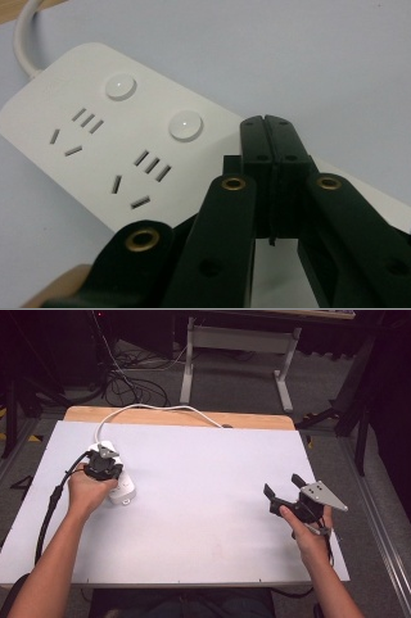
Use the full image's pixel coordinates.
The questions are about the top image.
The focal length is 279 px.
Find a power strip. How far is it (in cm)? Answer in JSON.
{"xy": [54, 108], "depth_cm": 13.2}
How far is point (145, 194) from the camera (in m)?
0.11
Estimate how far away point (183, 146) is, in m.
0.12
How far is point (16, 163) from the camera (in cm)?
15.8
